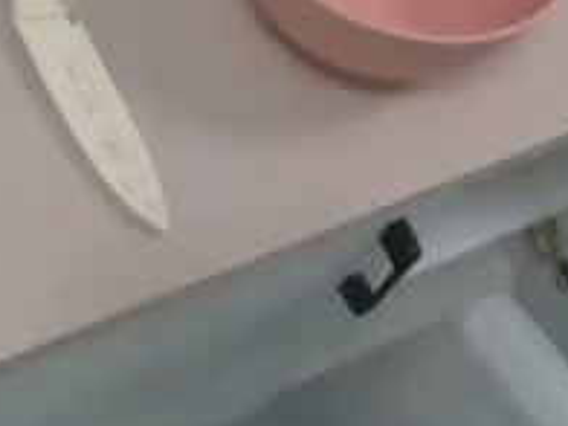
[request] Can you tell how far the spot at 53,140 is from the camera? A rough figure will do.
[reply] 38 centimeters
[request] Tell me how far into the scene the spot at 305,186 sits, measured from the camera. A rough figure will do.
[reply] 40 centimeters
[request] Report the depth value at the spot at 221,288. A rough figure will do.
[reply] 38 centimeters
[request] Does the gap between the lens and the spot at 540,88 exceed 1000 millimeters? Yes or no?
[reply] No
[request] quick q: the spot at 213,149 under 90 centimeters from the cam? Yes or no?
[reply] Yes
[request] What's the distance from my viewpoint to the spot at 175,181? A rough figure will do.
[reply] 39 centimeters
